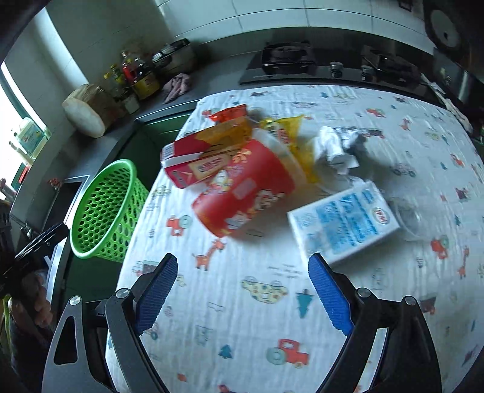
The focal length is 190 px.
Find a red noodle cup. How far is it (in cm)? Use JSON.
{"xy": [263, 173], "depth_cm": 18.1}
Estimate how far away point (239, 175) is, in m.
0.186
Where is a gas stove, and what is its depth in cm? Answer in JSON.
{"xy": [295, 62], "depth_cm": 49.3}
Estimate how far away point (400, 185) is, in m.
0.194
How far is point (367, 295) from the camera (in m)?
0.064
